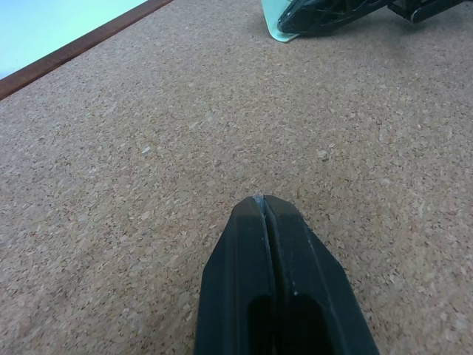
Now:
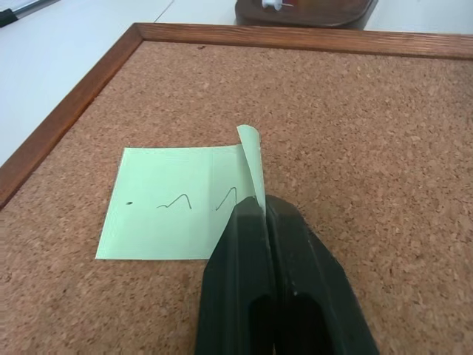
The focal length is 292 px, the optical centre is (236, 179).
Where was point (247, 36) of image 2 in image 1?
out of view
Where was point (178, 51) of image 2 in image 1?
out of view
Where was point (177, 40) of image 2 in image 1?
out of view
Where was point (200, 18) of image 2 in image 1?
out of view
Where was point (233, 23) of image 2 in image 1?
out of view
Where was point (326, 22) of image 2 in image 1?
out of view
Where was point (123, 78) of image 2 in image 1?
out of view
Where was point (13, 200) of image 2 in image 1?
[131, 24]
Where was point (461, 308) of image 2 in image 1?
[363, 62]
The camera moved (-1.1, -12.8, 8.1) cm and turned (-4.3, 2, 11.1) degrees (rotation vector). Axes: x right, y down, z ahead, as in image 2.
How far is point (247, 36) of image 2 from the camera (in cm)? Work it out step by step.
Same point in image 1: out of view, so can't triangulate
Depth ≈ 17.1 cm
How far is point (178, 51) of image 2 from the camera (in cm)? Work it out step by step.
Same point in image 1: out of view, so can't triangulate
Depth ≈ 17.8 cm
